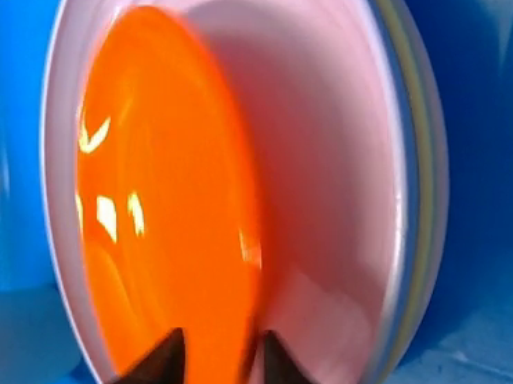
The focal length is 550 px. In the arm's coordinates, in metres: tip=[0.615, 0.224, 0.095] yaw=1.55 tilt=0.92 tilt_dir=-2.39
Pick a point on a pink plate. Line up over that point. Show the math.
Pink plate: at (329, 191)
Where the gripper would land: (252, 326)
Offset right in the image ≈ 0.008 m
Offset up in the image ≈ 0.038 m
Image right, in the arm's axes = (cos(yaw), sin(yaw)) = (cos(1.55), sin(1.55)) = (0.021, 1.000)
Image up, in the arm's axes = (-sin(yaw), cos(yaw)) = (-1.000, 0.021)
Move = offset right * image right + offset up * image up = 0.008 * (0.021, 1.000) + 0.038 * (-1.000, 0.021) = (-0.038, 0.009) m
Goal = tip + move = (0.615, 0.224) + (-0.038, 0.009) = (0.577, 0.233) m
Length of the move = sqrt((-0.038)^2 + 0.009^2) = 0.039 m
Lined up before the move (within 0.02 m)? 0.039 >= 0.02, so no
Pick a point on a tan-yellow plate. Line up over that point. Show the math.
Tan-yellow plate: at (423, 120)
Where the gripper would land: (252, 326)
Offset right in the image ≈ 0.044 m
Offset up in the image ≈ 0.058 m
Image right, in the arm's axes = (cos(yaw), sin(yaw)) = (cos(1.55), sin(1.55)) = (0.021, 1.000)
Image up, in the arm's axes = (-sin(yaw), cos(yaw)) = (-1.000, 0.021)
Move = offset right * image right + offset up * image up = 0.044 * (0.021, 1.000) + 0.058 * (-1.000, 0.021) = (-0.057, 0.045) m
Goal = tip + move = (0.615, 0.224) + (-0.057, 0.045) = (0.558, 0.269) m
Length of the move = sqrt((-0.057)^2 + 0.045^2) = 0.073 m
Lined up before the move (within 0.02 m)? 0.073 >= 0.02, so no
